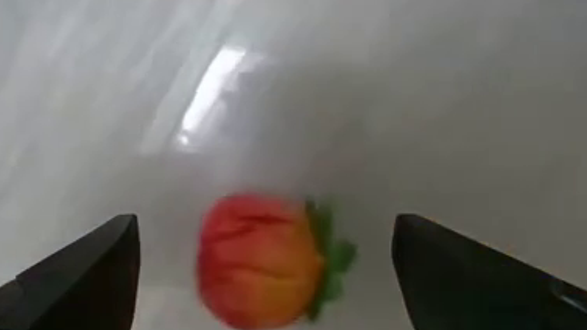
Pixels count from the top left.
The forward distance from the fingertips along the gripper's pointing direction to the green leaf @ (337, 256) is 0.8 in.
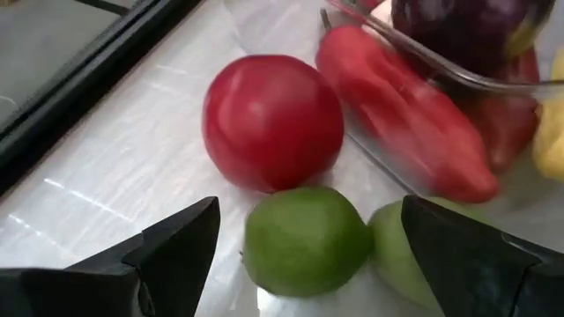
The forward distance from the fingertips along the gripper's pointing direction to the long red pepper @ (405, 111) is 1.9 in.
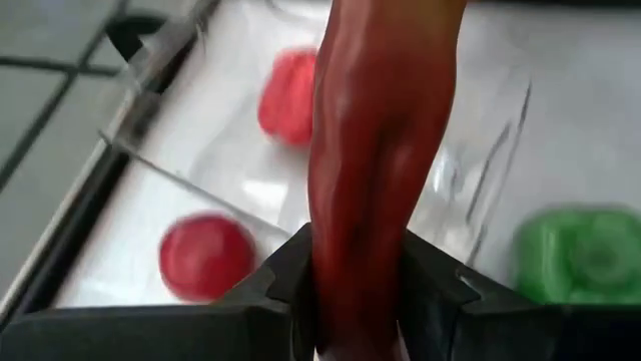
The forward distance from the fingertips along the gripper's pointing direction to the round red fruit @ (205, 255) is 3.6 in.
